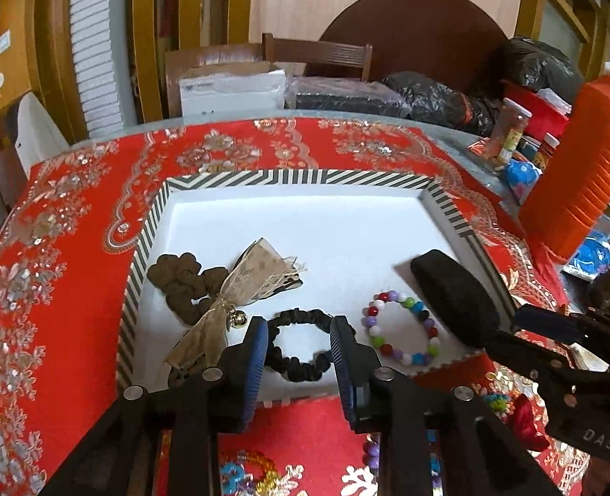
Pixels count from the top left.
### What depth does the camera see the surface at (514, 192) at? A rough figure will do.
About 17 inches.

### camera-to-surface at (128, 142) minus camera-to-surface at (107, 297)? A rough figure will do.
Around 7 inches, I think.

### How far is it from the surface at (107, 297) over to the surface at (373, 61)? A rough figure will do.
Roughly 46 inches.

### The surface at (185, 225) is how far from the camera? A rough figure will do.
About 10 inches.

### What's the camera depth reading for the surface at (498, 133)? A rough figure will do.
I'd estimate 17 inches.

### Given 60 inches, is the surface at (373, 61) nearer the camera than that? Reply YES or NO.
YES

